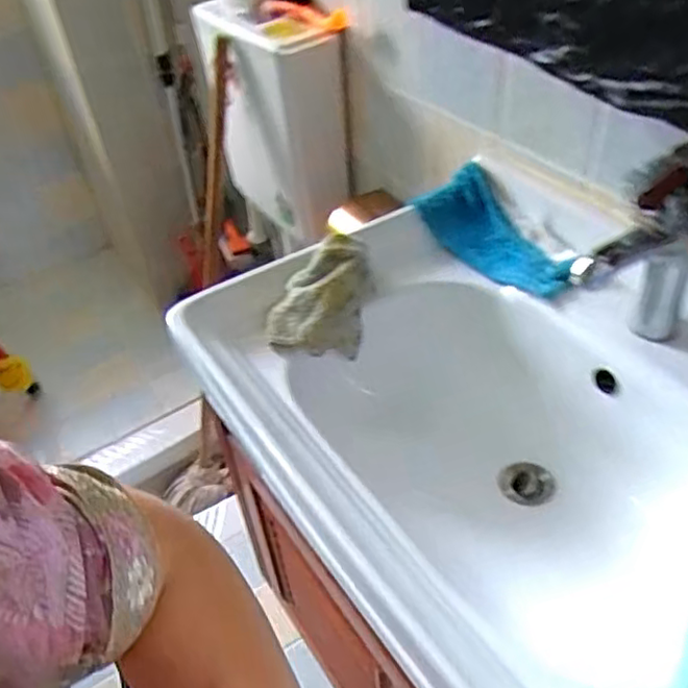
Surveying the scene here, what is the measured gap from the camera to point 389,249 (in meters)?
0.870

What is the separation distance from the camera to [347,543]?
21.63 inches

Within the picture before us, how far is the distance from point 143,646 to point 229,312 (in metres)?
0.488

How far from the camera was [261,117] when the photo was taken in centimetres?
129.7

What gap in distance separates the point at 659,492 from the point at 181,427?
1.275 meters

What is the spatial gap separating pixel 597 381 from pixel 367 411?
258 mm

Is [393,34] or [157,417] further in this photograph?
[157,417]

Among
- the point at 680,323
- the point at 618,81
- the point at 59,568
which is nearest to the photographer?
the point at 59,568

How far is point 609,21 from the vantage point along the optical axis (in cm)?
51.8

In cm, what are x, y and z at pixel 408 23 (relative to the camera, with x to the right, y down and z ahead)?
(8.8, -43.9, 95.6)

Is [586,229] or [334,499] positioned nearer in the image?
[334,499]

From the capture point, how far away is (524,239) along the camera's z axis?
829 millimetres

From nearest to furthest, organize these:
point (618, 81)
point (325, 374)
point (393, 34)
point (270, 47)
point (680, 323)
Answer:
point (618, 81)
point (680, 323)
point (325, 374)
point (393, 34)
point (270, 47)

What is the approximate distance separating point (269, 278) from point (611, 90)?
0.416 metres

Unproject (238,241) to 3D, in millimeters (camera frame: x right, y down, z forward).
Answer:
(-262, -252, 1698)

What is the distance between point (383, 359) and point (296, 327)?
0.369 feet

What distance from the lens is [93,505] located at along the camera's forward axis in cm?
28.6

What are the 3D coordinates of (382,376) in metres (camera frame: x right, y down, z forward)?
(0.044, 0.039, 0.794)

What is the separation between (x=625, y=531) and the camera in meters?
0.695

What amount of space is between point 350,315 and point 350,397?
97 millimetres

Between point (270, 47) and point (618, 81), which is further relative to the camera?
point (270, 47)

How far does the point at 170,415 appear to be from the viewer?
1.718m

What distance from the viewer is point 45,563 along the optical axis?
0.783 feet
